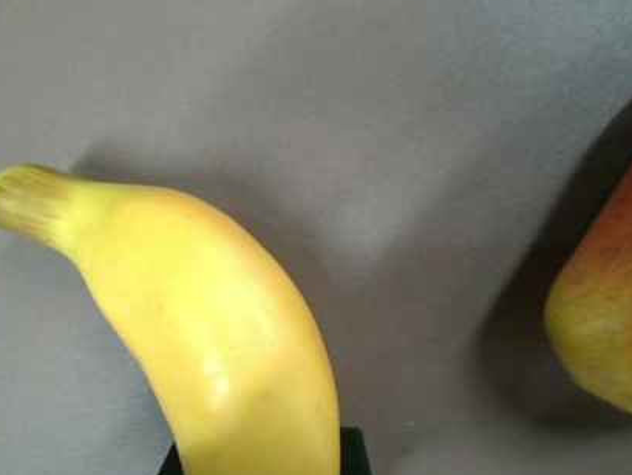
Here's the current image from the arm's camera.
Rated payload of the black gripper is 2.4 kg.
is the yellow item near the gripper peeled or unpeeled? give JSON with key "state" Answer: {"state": "unpeeled"}
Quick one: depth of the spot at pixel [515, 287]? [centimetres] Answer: roughly 16.0 centimeters
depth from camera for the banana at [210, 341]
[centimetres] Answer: roughly 12.3 centimeters
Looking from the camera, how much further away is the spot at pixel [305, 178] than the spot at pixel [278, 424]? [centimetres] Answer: roughly 4.2 centimeters
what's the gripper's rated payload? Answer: 2.4 kg
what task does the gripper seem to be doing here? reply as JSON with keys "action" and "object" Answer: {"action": "grasp", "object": "banana"}
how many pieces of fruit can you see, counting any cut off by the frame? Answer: two
